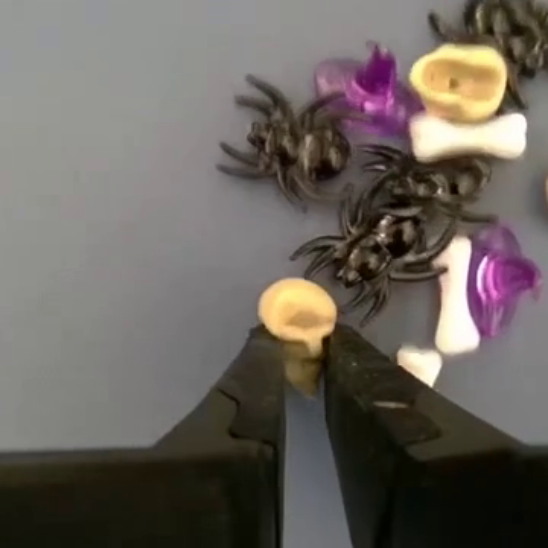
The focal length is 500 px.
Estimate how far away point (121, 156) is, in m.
0.114
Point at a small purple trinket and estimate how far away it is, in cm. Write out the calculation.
Position in the image: (379, 96)
Endpoints: (346, 58), (391, 136)
Apparent span = sqrt((391 - 346)^2 + (136 - 58)^2) = 90 px
True span ≈ 2.0 cm
Distance from the camera = focal length * true span / apparent span = 500 * 2.0 / 90 = 11.1 cm
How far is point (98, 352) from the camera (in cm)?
11.3
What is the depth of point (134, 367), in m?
0.112
